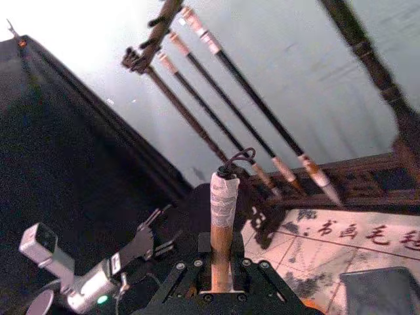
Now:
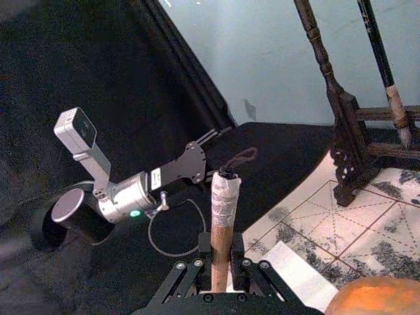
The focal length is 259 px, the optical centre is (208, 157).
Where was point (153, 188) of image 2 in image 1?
[114, 272]
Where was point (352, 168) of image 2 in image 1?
[263, 218]
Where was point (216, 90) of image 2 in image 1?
[168, 163]
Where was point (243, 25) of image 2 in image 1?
[172, 114]
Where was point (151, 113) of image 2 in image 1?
[114, 196]
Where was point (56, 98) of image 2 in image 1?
[19, 203]
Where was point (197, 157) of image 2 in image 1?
[146, 237]
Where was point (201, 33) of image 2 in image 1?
[143, 121]
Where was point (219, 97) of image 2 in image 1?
[172, 168]
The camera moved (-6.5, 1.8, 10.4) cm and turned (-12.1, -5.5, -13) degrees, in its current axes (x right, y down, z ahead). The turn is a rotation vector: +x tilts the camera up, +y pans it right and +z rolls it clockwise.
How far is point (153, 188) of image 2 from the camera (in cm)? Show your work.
In image 1: (114, 272)
Lens distortion: small
Corrected for the turn = (114, 272) rotated by (12.1, 5.5, 13) degrees = (130, 190)
Shift in x = 130 − 153 = -23 px
Pixels from centre = 130 − 208 = -78 px
Depth = (focal length × move right − pixels from centre × move ahead) / shift = (259 × (-6.5) − (-78) × 10.4) / (-23) = (-1683.5 − (-811.2)) / (-23) = -872.3 / (-23) = 37.9 cm
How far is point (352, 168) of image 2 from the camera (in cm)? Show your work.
In image 1: (263, 218)
Lens distortion: small
Corrected for the turn = (263, 218) rotated by (12.1, 5.5, 13) degrees = (278, 177)
Shift in x = 278 − 352 = -74 px
Pixels from centre = 278 − 208 = 70 px
Depth = (focal length × move right − pixels from centre × move ahead) / shift = (259 × (-6.5) − 70 × 10.4) / (-74) = (-1683.5 − 728) / (-74) = -2411.5 / (-74) = 32.6 cm
